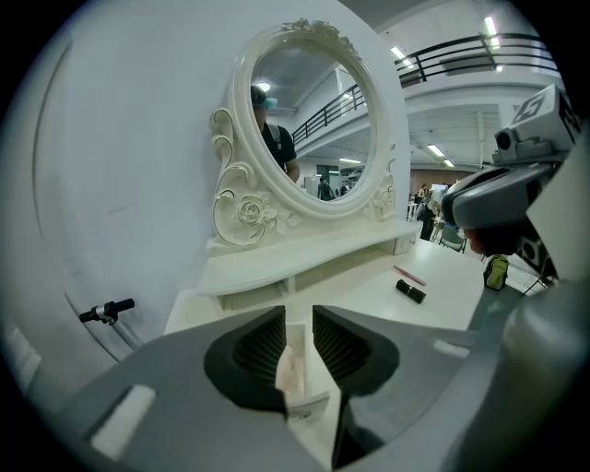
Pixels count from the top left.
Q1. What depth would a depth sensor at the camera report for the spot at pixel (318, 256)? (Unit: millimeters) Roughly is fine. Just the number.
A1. 289

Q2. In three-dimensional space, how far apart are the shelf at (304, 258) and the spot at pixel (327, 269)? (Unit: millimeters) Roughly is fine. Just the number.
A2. 144

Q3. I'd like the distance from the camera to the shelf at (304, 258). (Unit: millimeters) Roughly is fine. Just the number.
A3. 285

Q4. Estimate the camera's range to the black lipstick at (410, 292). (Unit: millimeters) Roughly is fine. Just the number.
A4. 253

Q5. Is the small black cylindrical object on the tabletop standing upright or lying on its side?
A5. It is lying on its side.

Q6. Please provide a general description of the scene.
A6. A white dressing table with an ornate oval mirror stands against a pale wall, with a few small items resting on its surface. Gripper jaws with black ribbed pads appear in the foreground. Behind the table is a large indoor space with an upper level, a dark railing and bright ceiling lights.

